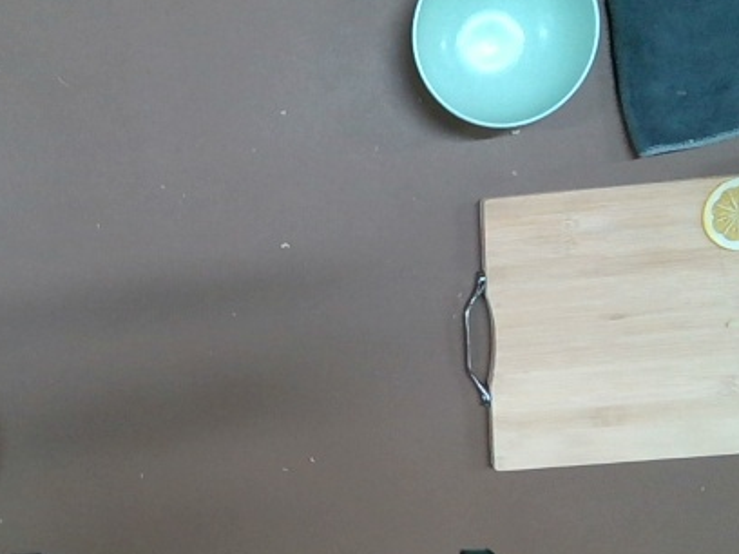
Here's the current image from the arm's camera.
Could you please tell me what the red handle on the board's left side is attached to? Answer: The board, but the handle is metallic silver.
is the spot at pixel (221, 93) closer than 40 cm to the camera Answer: No
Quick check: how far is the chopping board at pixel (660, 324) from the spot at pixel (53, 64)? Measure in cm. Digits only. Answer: 54.3
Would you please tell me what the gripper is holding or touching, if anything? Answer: Nothing that can be seen.
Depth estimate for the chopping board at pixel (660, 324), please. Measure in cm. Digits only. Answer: 60.6
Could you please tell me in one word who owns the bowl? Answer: Unknown
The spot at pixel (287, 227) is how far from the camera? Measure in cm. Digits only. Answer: 58.4
